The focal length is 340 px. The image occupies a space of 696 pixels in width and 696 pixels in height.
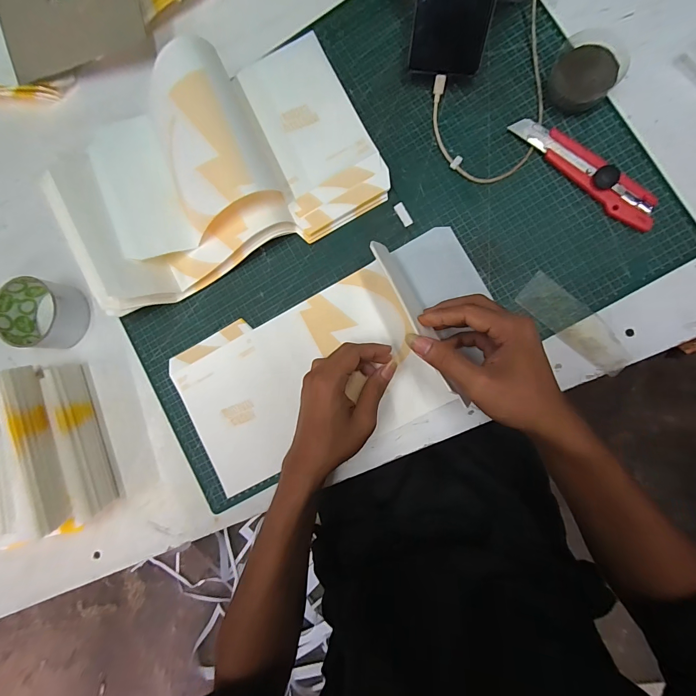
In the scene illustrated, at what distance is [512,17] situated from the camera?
0.373 m

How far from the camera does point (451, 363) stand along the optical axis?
27.0cm

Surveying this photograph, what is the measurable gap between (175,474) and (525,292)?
44.9 centimetres

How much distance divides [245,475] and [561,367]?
364 millimetres

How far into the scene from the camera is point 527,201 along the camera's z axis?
1.190 feet

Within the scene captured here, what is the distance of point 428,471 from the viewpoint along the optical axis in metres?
0.432

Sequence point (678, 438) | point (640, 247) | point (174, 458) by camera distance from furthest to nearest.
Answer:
1. point (678, 438)
2. point (174, 458)
3. point (640, 247)

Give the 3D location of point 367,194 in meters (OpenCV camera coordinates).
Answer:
(0.021, -0.167, 0.372)

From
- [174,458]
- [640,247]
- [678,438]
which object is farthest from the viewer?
[678,438]

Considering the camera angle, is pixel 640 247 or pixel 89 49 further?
pixel 89 49

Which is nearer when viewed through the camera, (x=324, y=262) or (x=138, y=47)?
(x=324, y=262)

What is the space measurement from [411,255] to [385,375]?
0.457 feet

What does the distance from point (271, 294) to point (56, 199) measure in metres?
0.236

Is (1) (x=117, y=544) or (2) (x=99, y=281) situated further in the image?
(1) (x=117, y=544)

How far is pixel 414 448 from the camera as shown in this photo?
36.8 cm

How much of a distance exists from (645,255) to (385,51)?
358 millimetres

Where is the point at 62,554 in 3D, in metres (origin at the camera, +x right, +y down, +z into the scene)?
(-0.353, 0.255, 0.421)

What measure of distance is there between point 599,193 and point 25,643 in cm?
211.3

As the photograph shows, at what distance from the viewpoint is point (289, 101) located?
37.9cm

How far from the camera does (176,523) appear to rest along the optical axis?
1.330 ft

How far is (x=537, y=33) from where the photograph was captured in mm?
370

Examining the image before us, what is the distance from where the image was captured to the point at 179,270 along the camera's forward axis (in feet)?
1.295

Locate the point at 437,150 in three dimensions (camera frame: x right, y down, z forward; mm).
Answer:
(100, -218, 378)
